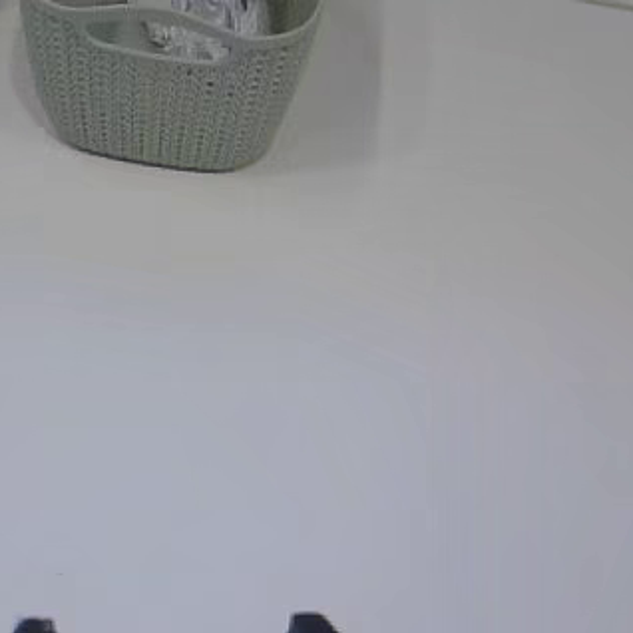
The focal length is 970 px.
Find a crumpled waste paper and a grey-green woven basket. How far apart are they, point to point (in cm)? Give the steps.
Crumpled waste paper: pixel (210, 44), depth ~ 45.6 cm
Grey-green woven basket: pixel (172, 90), depth ~ 47.7 cm
Offset in the image plane ~ 2.2 cm
Depth offset = 47.7 - 45.6 = 2.1 cm
Distance = sqrt(offset in the image plane**2 + depth offset**2) = sqrt(2.2**2 + 2.1**2) = 3.0 cm
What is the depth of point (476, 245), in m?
0.517
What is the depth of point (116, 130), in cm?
50.9
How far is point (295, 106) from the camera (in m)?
0.569
